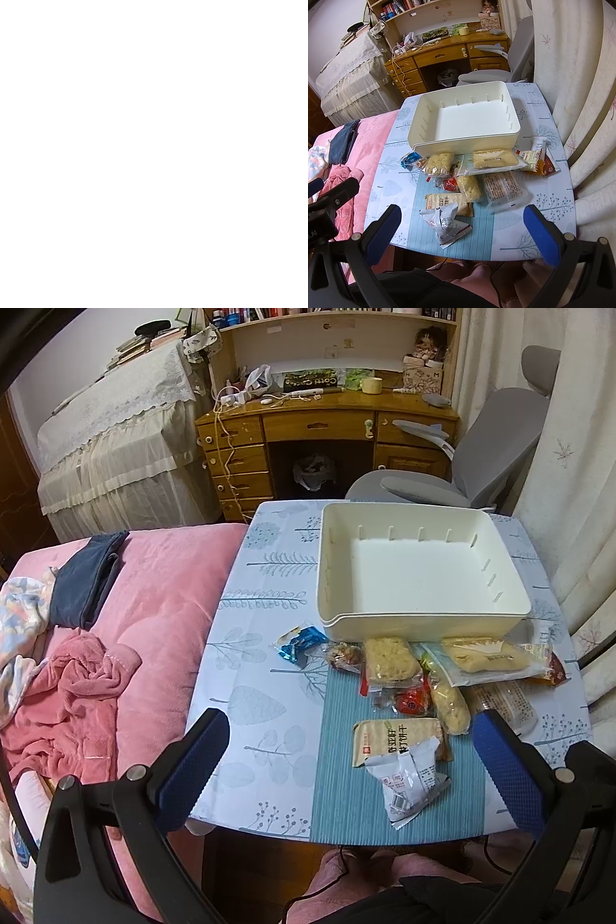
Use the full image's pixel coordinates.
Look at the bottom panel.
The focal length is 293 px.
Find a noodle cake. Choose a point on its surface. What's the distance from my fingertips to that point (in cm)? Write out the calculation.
Where the fingertips would meet: at (347, 705), depth: about 13.1 cm
Noodle cake: at (390, 664), depth: about 34.8 cm
Ahead = object depth - fingertip depth = 34.8 - 13.1 = 21.7 cm
Right of the fingertips: about 5.1 cm
Down from the fingertips: about 0.7 cm
Straight-line distance = sqrt(ahead^2 + right^2 + down^2) = sqrt(21.7^2 + 5.1^2 + 0.7^2) = 22.3 cm
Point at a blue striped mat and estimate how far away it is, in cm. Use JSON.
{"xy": [340, 782], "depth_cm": 34.0}
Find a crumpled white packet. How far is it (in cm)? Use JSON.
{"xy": [409, 785], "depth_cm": 28.1}
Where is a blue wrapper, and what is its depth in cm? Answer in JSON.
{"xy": [298, 645], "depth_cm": 41.8}
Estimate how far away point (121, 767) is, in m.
0.435
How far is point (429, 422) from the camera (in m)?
0.955
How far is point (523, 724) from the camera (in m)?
0.338
